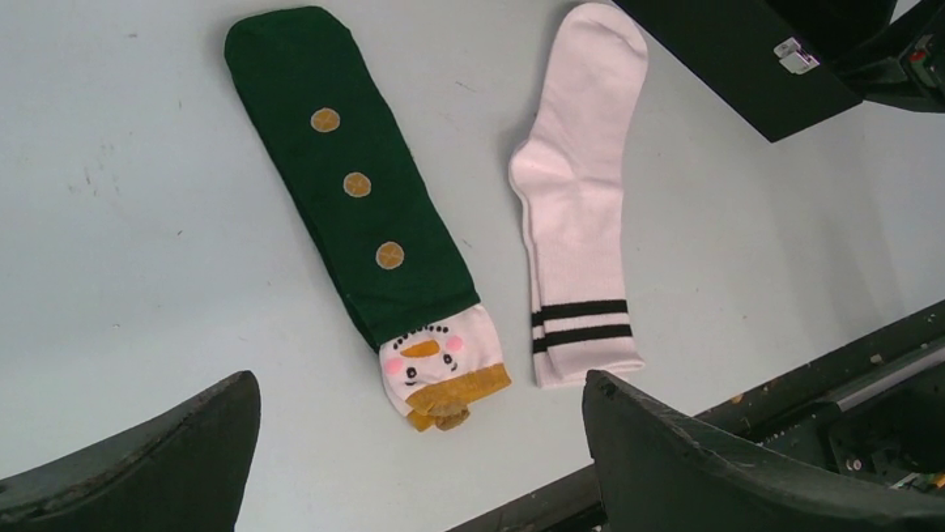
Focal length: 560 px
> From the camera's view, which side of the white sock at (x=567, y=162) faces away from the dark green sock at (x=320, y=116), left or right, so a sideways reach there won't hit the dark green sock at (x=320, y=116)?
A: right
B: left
A: right
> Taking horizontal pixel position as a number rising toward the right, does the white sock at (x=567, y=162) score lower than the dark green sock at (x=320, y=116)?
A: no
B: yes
A: no
